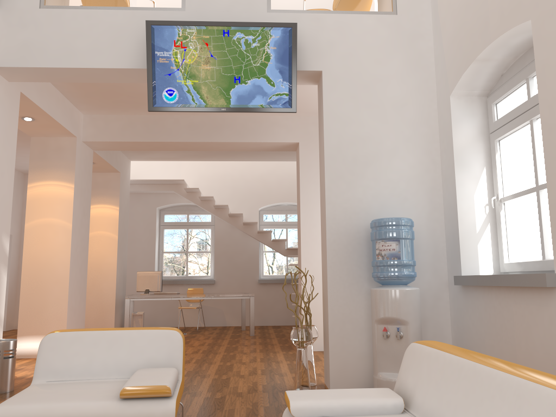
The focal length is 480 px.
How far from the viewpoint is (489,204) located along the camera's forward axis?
14.0 feet

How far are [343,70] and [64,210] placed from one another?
427 centimetres

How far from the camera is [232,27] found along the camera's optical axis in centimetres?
444

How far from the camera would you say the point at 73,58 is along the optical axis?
459 cm

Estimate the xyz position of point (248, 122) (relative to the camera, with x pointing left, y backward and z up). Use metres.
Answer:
(0.43, -7.12, 1.26)

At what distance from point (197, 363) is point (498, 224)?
12.2 ft

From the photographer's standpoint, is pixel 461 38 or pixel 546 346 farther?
pixel 461 38

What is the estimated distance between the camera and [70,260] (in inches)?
257

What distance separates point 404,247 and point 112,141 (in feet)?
15.5

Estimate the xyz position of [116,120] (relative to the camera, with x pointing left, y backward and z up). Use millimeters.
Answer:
(2357, -7027, 1288)

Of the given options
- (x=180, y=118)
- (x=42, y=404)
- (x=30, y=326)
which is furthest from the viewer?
(x=180, y=118)

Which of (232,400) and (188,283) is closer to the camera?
(232,400)

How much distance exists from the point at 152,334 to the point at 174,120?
14.7ft

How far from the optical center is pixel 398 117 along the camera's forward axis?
4.66 metres

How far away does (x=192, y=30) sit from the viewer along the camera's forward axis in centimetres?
443

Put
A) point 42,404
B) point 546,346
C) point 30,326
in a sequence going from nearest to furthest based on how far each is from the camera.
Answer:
point 42,404 → point 546,346 → point 30,326

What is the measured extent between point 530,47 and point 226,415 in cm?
360

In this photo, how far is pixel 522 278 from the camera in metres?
3.10

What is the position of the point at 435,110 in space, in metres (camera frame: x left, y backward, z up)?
(-1.54, -4.69, 0.95)

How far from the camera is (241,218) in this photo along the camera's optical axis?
10203 millimetres

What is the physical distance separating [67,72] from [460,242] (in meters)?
4.01

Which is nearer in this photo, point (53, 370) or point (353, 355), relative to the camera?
point (53, 370)

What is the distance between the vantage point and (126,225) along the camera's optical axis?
368 inches
